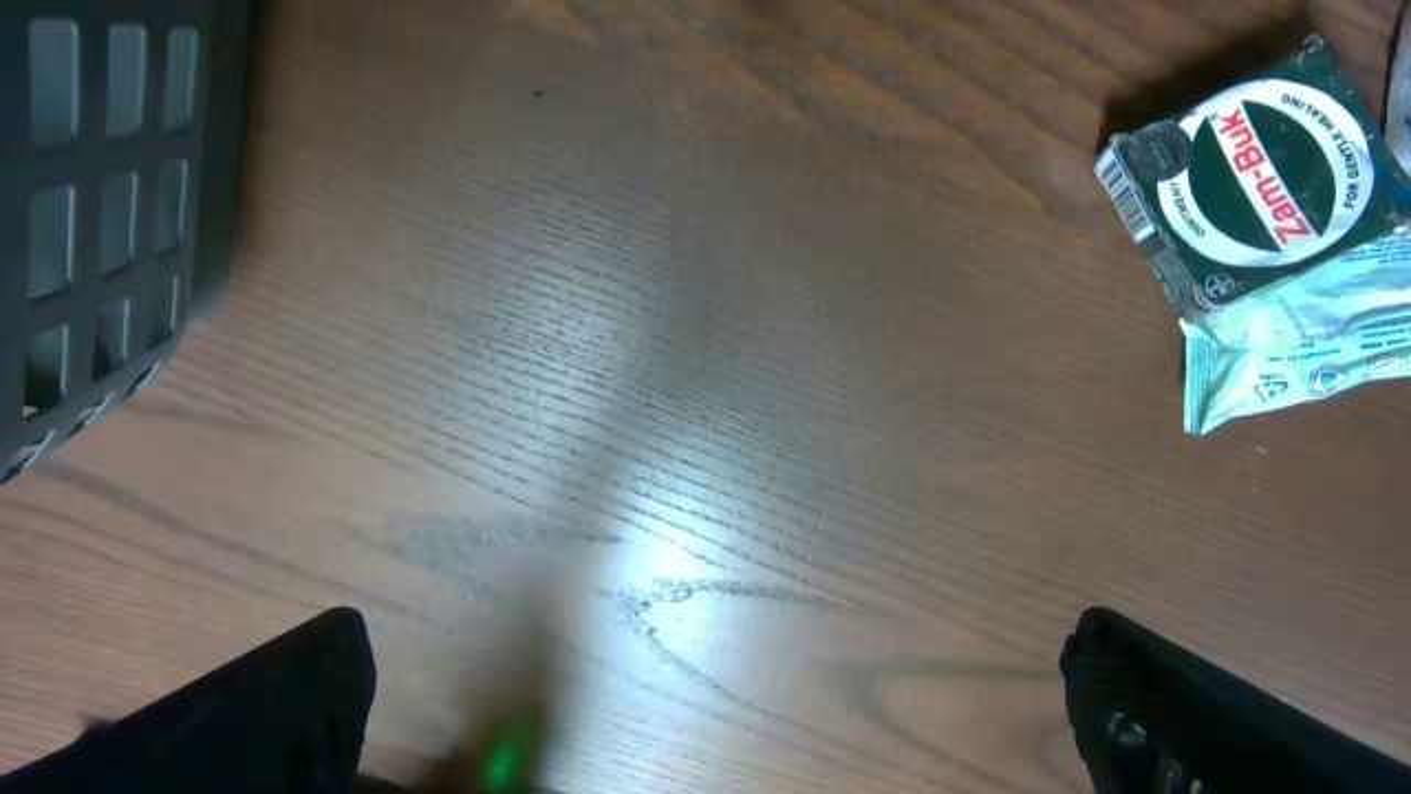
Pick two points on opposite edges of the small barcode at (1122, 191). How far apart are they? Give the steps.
Real size ≈ 2.9 cm
Opposite edges: (1104, 157), (1145, 235)
Size in pixels = √((1145 - 1104)² + (235 - 157)²) = 88 px
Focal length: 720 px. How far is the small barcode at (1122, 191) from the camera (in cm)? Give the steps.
Distance from the camera = focal length · real size / size in pixels = 720 · 2.9 / 88 = 23.7 cm
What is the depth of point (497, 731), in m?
0.354
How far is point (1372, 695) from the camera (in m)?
0.330
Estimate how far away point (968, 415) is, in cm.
28.2
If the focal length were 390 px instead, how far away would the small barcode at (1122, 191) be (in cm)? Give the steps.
Distance from the camera = focal length · real size / size in pixels = 390 · 2.9 / 88 = 12.9 cm
